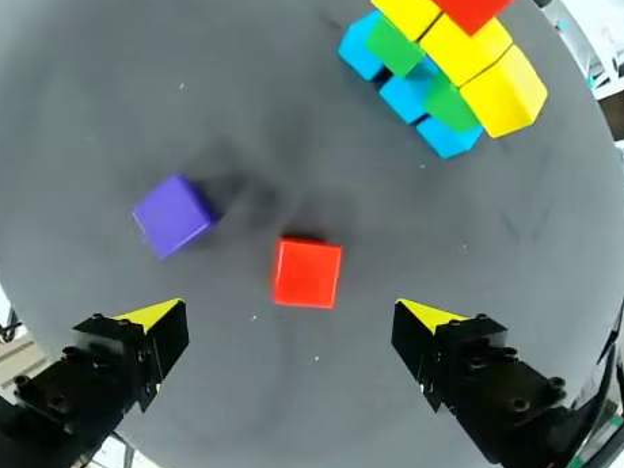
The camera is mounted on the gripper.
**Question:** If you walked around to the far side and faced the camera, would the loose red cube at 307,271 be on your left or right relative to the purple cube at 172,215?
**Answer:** left

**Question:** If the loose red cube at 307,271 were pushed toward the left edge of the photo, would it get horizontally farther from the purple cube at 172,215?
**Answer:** no

